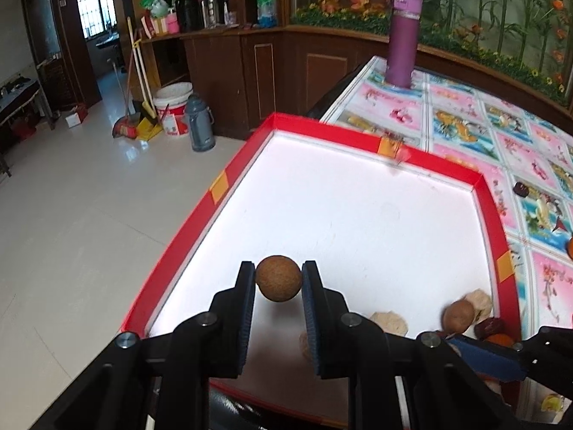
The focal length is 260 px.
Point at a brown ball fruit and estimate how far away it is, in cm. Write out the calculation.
Pixel: (277, 274)
Edge pixels: (279, 255), (279, 301)
Size in the image = 301 − 255 = 46 px
Real size ≈ 2.0 cm
Depth = focal length × real size ÷ size in the image = 260 × 2.0 ÷ 46 = 11.3 cm
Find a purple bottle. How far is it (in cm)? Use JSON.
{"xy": [406, 3], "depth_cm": 34.8}
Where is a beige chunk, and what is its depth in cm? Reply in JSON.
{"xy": [391, 322], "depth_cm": 12.9}
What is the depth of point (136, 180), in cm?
145.7
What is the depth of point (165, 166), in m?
1.542
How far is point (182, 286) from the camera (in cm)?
17.3
